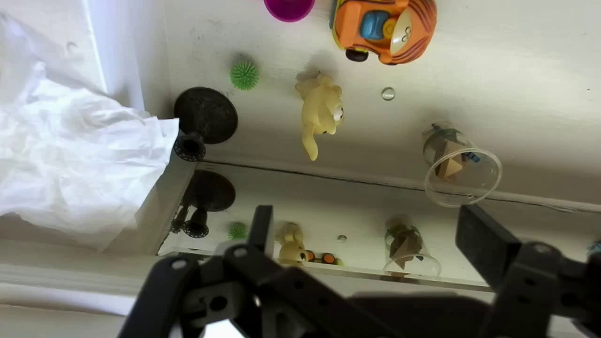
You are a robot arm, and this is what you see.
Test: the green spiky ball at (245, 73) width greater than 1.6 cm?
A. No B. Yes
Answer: B. Yes
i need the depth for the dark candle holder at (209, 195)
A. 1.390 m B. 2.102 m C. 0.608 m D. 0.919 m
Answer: C. 0.608 m
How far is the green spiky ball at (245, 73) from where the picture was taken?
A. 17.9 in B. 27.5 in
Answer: A. 17.9 in
